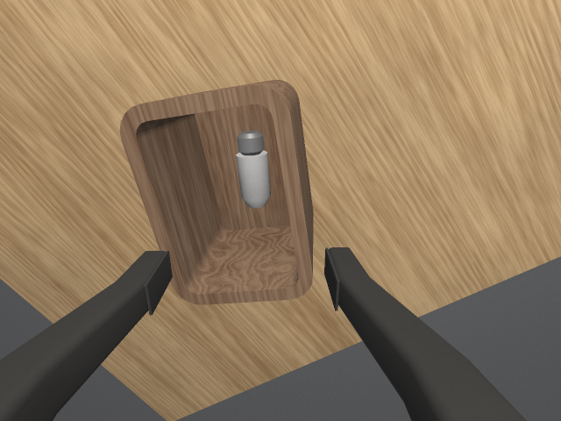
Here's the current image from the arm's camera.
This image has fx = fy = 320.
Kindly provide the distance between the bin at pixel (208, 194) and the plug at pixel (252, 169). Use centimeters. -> 4.1
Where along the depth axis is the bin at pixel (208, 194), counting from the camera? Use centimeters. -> 22.3
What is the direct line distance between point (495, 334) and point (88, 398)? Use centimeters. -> 223.0
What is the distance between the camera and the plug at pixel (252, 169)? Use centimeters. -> 20.3
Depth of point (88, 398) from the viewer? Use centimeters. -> 189.0
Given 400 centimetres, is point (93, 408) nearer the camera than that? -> yep
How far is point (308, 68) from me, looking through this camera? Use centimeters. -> 19.8
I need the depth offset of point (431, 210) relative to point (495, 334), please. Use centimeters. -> -118.5
